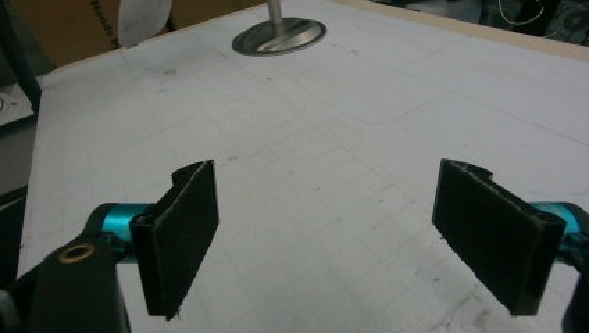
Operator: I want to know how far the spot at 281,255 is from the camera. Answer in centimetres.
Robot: about 18.0 centimetres
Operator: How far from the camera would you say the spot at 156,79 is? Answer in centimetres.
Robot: about 41.0 centimetres
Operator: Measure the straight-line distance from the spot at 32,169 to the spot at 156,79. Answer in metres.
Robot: about 0.183 metres
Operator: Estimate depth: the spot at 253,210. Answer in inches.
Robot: about 8.3 inches
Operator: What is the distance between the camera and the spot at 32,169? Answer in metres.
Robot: about 0.290 metres
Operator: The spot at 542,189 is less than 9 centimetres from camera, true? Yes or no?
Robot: no
